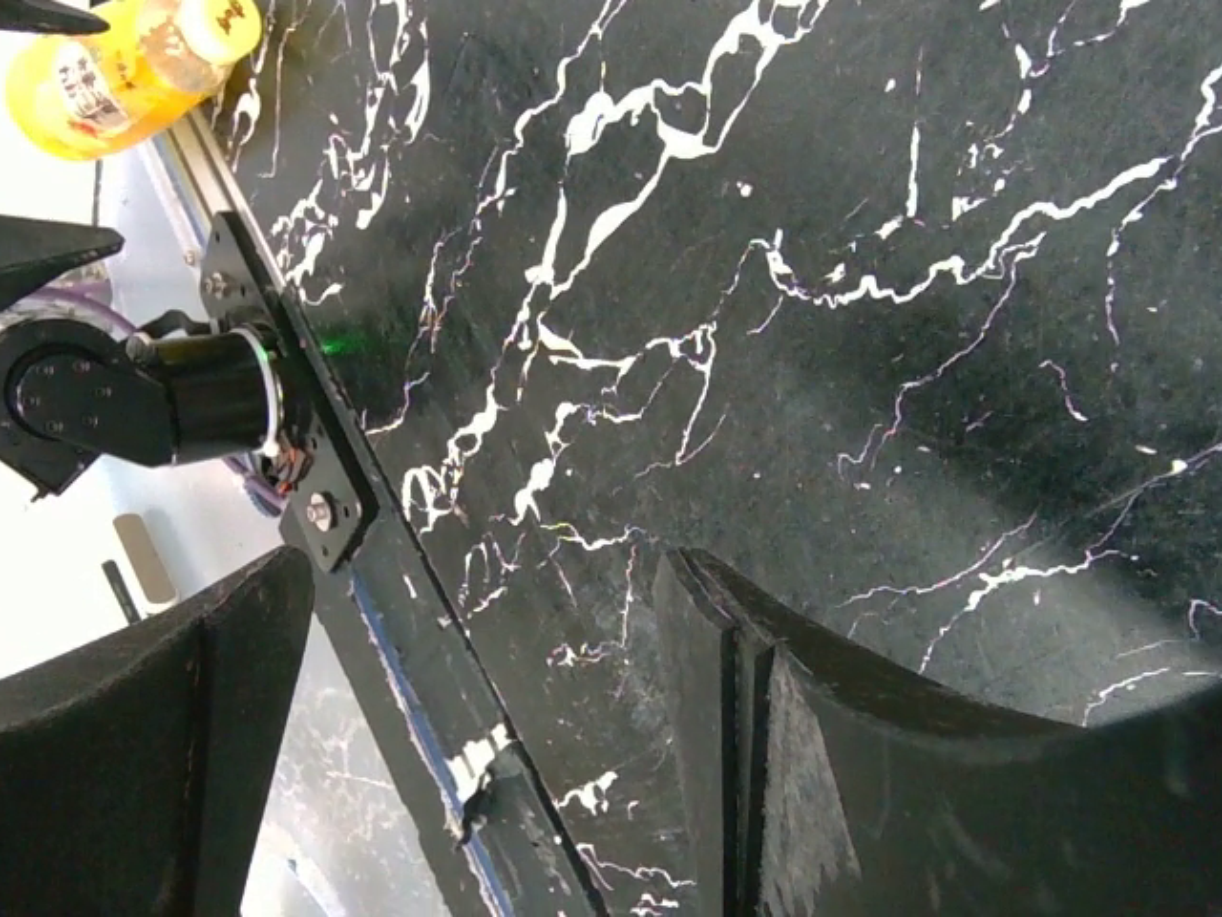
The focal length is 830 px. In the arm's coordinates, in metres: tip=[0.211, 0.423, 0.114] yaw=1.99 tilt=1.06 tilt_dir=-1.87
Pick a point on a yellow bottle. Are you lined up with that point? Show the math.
Yellow bottle: pixel (105, 86)
Going straight down, the gripper lands at: (788, 476)
Gap right in the picture ≈ -0.347 m
Gap up in the picture ≈ 0.128 m
Picture right, in the arm's axes = (cos(yaw), sin(yaw)) = (cos(1.99), sin(1.99)) = (-0.407, 0.913)
Picture up, in the arm's axes = (-sin(yaw), cos(yaw)) = (-0.913, -0.407)
Move = gap right × picture right + gap up × picture up = -0.347 × (-0.407, 0.913) + 0.128 × (-0.913, -0.407) = (0.024, -0.369) m
Goal = tip + move = (0.211, 0.423) + (0.024, -0.369) = (0.235, 0.054) m
Distance to move = √(0.024² + (-0.369)²) = 0.370 m
Lined up (within 0.02 m)? 0.370 ≥ 0.02, so no
